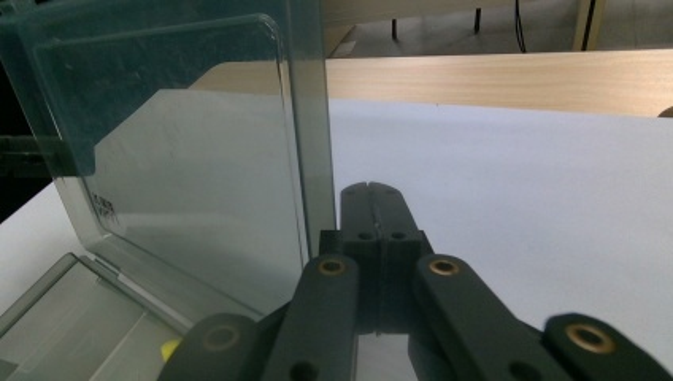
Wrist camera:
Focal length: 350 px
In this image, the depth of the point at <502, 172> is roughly 20.0 centimeters.
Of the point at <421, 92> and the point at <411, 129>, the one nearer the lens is the point at <411, 129>.
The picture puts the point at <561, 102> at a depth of 25.1 centimeters.
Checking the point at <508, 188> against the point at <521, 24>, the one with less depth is the point at <508, 188>.
